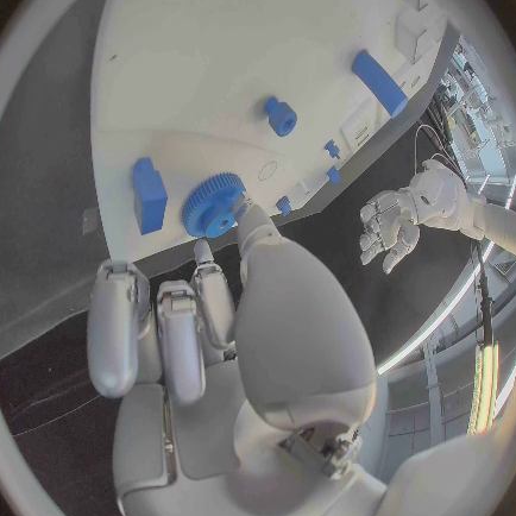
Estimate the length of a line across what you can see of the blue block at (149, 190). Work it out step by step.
True size ≈ 3.1 cm
Opposite edges: (146, 159), (154, 231)
Apparent size = √((154 − 146)² + (231 − 159)²) = 72 px
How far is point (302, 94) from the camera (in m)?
0.084
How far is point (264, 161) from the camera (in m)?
0.138
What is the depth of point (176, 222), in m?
0.132
